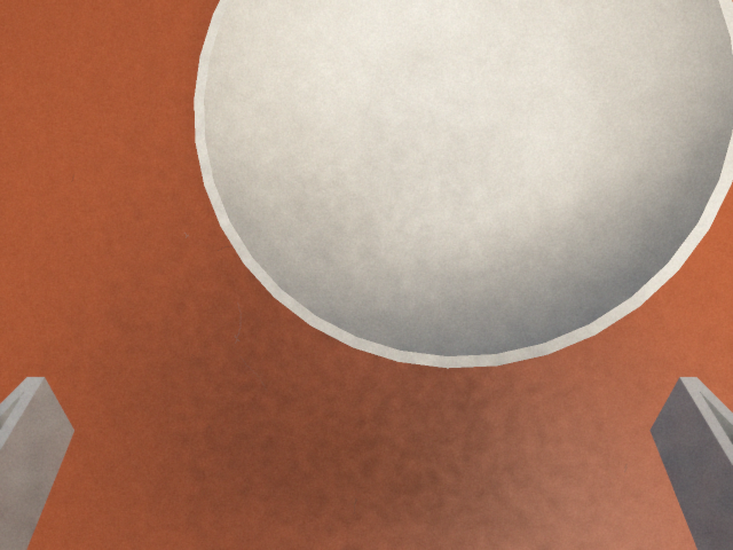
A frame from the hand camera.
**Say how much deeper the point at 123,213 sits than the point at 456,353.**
about 6.0cm

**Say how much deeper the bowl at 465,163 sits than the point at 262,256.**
about 2.7cm

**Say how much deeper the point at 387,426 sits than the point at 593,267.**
about 2.8cm

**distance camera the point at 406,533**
about 18.6cm

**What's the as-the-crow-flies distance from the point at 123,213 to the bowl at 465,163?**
about 12.4cm

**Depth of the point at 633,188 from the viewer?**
about 16.7cm

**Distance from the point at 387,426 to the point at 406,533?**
about 3.4cm

